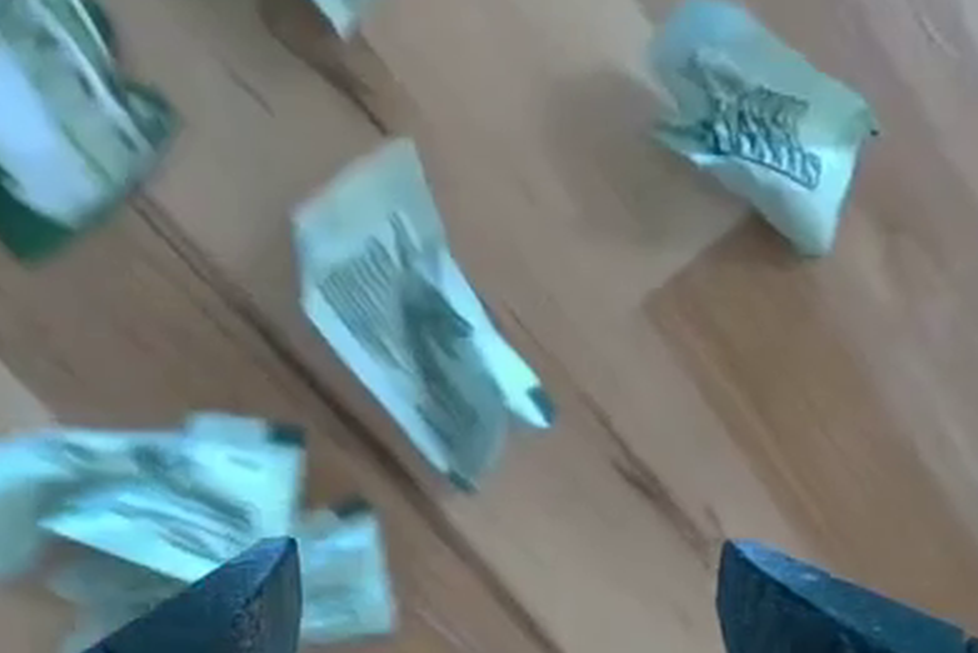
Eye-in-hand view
the pale sachet near (771, 126) width across: 2.6 centimeters
the pale sachet near (771, 126) longest visible dimension: 4.6 centimeters
camera-to-pale sachet near (771, 126) distance: 14.3 centimeters
